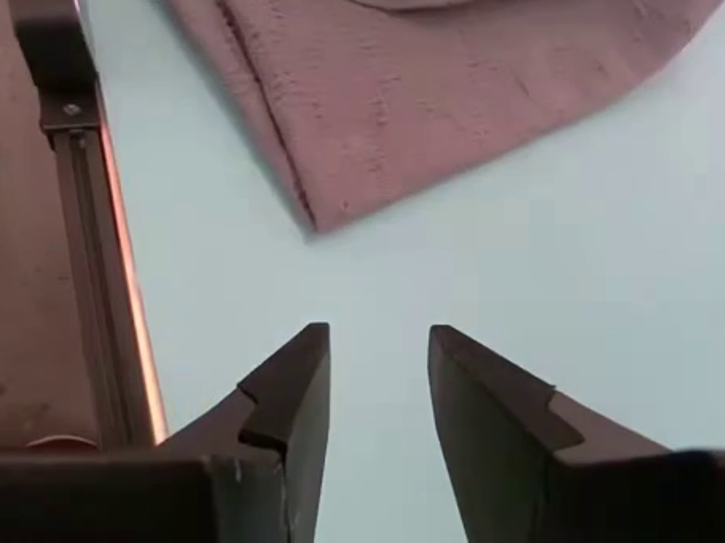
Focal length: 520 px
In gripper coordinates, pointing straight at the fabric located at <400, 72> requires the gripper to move up.
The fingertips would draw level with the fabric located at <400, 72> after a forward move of 235 millimeters.
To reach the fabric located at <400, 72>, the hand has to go right.
